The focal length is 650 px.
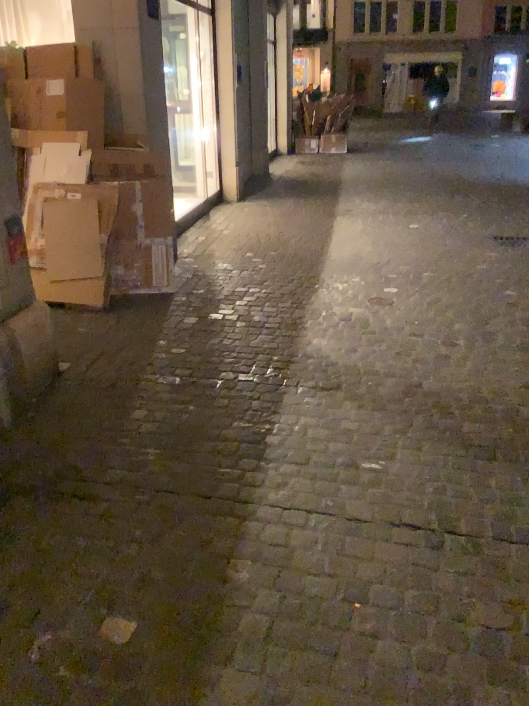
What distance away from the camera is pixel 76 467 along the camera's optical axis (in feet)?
8.42

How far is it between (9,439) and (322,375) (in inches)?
60.2

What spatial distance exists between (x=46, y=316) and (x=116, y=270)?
4.94 ft

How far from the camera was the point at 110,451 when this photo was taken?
2678 mm

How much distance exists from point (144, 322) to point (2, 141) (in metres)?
1.56

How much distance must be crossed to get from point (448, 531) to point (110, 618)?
1116 millimetres

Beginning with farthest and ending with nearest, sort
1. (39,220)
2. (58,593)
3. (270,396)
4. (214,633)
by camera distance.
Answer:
1. (39,220)
2. (270,396)
3. (58,593)
4. (214,633)

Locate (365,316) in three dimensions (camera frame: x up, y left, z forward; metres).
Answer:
(0.24, -0.65, 4.22)

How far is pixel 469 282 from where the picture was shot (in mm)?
4928

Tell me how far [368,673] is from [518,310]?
3218 mm

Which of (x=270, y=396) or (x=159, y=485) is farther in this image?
(x=270, y=396)

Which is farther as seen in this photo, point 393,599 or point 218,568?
point 218,568

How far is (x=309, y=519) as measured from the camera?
2268 millimetres

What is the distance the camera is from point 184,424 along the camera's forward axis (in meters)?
2.90

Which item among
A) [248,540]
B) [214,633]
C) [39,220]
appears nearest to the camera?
[214,633]

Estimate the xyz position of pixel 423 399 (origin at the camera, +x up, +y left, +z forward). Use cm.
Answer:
(-22, -76, 312)

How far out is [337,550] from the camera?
2115mm

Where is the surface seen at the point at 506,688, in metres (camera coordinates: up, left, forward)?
(-0.83, -0.60, 1.63)

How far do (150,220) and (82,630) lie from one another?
11.4ft

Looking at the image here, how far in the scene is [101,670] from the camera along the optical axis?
1674 mm

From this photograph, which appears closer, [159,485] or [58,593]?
[58,593]

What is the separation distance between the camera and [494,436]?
9.20 ft

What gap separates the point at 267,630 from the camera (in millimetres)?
1804
